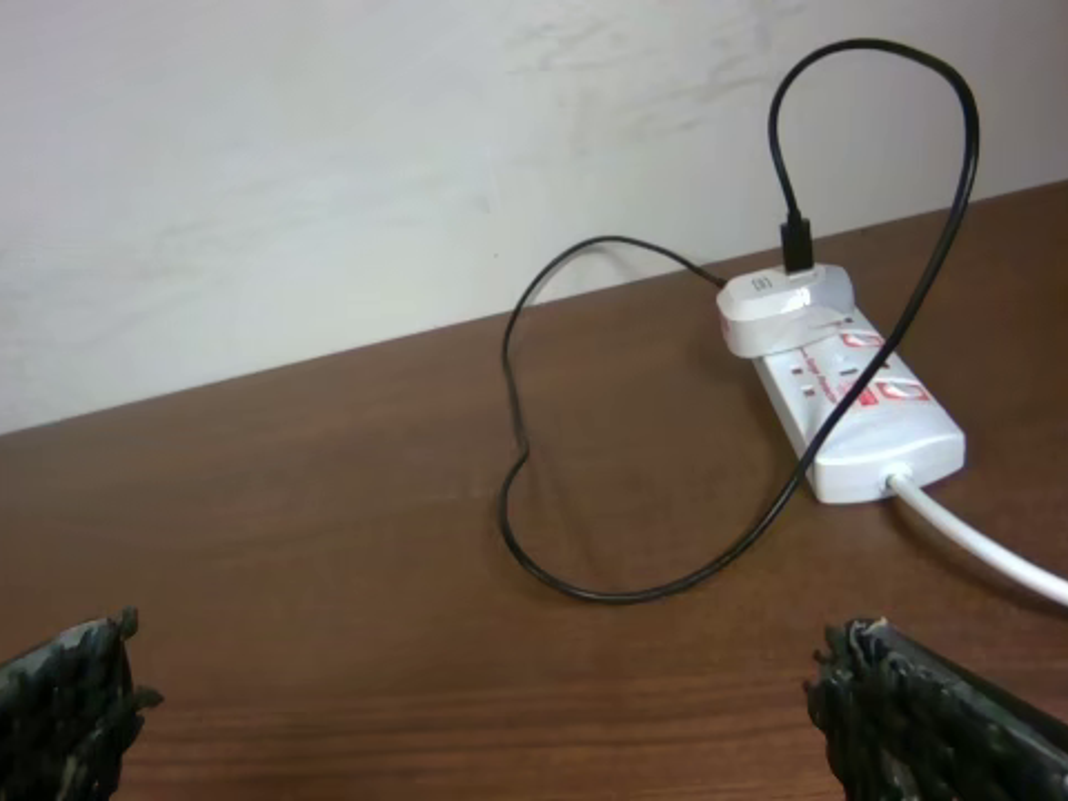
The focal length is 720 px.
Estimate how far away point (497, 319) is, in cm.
61.2
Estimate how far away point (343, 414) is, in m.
0.55
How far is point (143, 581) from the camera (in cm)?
43.8
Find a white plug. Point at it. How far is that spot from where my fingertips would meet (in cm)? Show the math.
Where the fingertips would meet: at (479, 663), depth ≈ 9.5 cm
White plug: at (786, 310), depth ≈ 38.5 cm
Ahead = object depth - fingertip depth = 38.5 - 9.5 = 29.0 cm
Right of the fingertips ≈ 16.4 cm
Down from the fingertips ≈ -8.2 cm
Total distance = √(ahead² + right² + down²) = √(29.0² + 16.4² + (-8.2)²) = 34.3 cm
